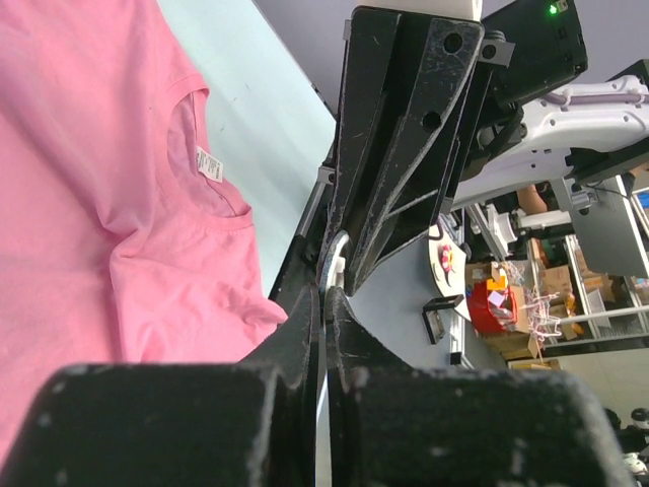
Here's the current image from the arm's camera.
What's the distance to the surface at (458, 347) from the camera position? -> 923mm
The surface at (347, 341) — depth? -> 91mm
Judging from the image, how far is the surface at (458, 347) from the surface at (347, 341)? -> 911mm
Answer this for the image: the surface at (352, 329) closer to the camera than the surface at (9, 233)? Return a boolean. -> True
